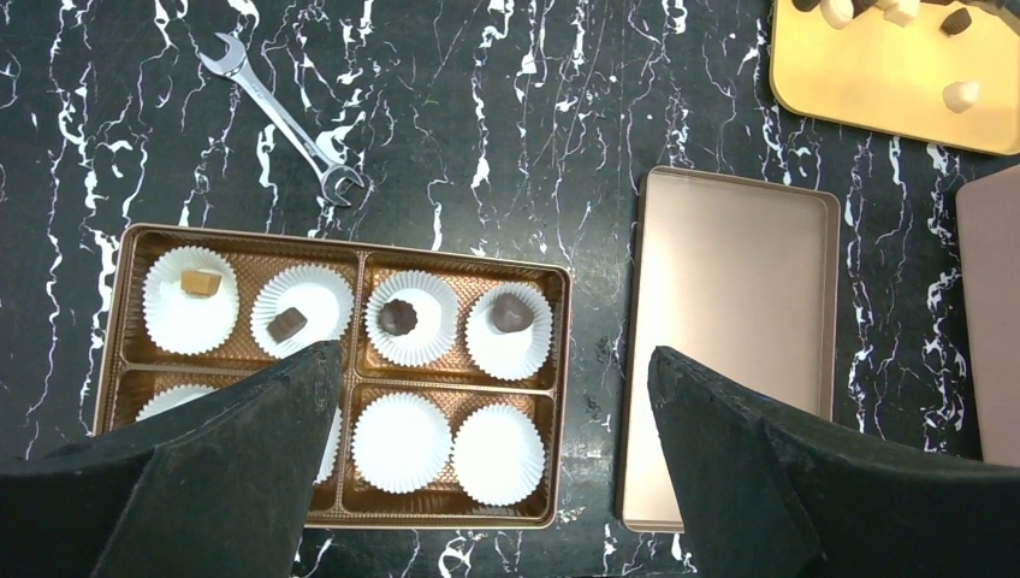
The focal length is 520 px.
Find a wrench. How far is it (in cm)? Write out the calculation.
Pixel: (231, 66)
Edges: (224, 55), (346, 189)
Apparent span = √((346 - 224)² + (189 - 55)²) = 181 px
Physical span ≈ 14.5 cm
Depth = focal length × physical span / apparent span = 520 × 14.5 / 181 = 41.7 cm
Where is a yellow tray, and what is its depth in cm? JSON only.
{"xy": [861, 75], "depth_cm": 52.4}
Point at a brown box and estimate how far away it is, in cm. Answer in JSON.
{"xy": [143, 370], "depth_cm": 36.4}
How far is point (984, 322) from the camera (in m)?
0.503
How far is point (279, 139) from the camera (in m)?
0.424
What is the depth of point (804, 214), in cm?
50.5
